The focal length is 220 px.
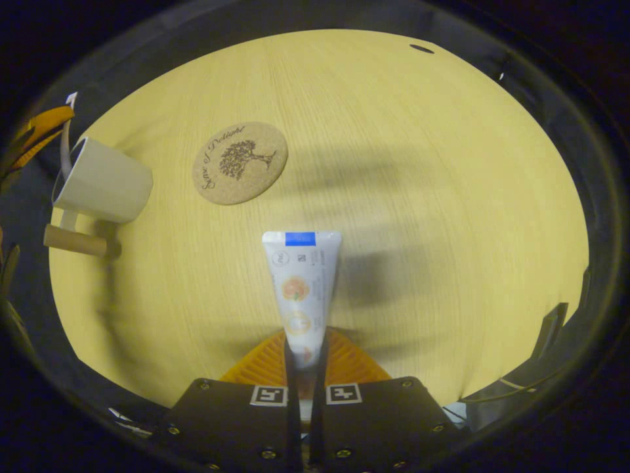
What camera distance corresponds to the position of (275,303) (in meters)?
0.131

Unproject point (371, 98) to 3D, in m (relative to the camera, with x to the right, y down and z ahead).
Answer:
(0.056, -0.150, 0.163)

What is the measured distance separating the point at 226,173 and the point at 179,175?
5.3 cm

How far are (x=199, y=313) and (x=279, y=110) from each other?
8.03 inches

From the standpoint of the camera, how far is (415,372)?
115 mm

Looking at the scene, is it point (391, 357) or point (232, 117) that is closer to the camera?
point (391, 357)

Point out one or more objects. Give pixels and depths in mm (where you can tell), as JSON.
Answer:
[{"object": "white toothpaste tube", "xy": [301, 276]}, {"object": "round cork coaster", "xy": [239, 163], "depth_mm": 148}, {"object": "white cup", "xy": [107, 182]}, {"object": "desktop", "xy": [441, 197], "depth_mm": 139}, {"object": "wooden handle", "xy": [74, 242]}]

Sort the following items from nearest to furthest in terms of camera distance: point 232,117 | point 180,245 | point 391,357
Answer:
1. point 391,357
2. point 180,245
3. point 232,117

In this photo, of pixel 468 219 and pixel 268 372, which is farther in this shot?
pixel 468 219

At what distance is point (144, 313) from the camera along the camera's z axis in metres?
0.133

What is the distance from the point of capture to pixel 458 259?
130 millimetres

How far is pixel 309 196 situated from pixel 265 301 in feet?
0.275

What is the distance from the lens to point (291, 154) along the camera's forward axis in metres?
0.152

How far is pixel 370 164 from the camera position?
14.7 centimetres

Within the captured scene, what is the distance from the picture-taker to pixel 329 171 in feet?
0.482

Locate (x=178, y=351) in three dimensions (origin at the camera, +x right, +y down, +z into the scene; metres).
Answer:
(-0.110, 0.104, 0.126)

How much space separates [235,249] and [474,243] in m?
0.174

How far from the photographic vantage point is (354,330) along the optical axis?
4.91 inches
